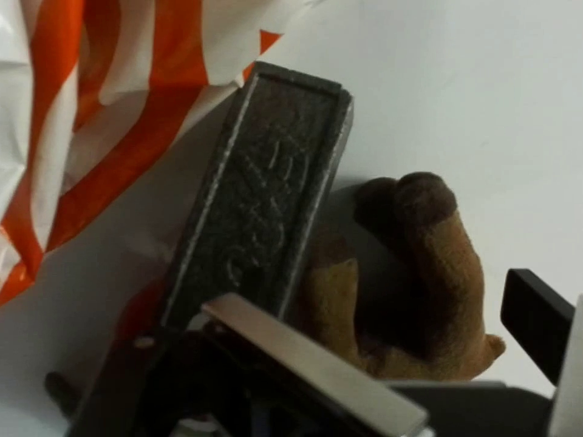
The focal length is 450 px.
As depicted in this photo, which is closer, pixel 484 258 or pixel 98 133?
pixel 98 133

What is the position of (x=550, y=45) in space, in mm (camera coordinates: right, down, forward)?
(123, -83, 210)

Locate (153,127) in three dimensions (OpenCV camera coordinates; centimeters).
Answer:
(-6.3, -4.2, 20.6)

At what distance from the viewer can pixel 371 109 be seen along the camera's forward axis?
0.725 ft

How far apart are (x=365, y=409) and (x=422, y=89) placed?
179 millimetres

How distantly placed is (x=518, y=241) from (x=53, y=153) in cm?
23.7

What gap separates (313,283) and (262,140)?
7.3cm

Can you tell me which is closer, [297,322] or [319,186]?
[319,186]

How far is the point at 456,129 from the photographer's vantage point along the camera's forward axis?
0.225 meters

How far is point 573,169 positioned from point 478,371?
11.7cm

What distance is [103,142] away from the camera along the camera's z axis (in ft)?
0.688

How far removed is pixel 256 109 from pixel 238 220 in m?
0.048

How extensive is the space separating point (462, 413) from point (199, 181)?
18.0 cm

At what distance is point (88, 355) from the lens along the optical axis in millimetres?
282

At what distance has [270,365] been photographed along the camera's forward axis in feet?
0.298

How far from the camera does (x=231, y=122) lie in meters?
0.192

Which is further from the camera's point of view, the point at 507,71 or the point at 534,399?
the point at 507,71

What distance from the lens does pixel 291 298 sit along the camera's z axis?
7.45 inches

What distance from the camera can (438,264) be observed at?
20.2cm

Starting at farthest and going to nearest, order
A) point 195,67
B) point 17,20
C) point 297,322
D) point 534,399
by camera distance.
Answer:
point 297,322 → point 195,67 → point 17,20 → point 534,399

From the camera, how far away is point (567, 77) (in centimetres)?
21.5

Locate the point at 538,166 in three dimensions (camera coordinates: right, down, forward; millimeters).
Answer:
(130, -27, 231)

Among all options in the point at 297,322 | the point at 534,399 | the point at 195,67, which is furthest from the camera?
the point at 297,322
